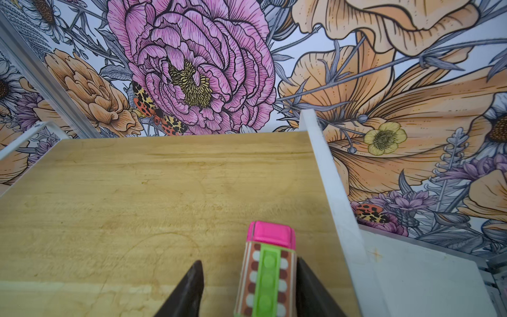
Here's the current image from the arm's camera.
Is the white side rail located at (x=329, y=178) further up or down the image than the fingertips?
up

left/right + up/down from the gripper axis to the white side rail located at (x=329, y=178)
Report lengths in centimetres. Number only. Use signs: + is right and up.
[5.5, 2.7]

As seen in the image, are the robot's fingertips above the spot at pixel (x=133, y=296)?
yes

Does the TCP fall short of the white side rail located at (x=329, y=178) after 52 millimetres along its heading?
no

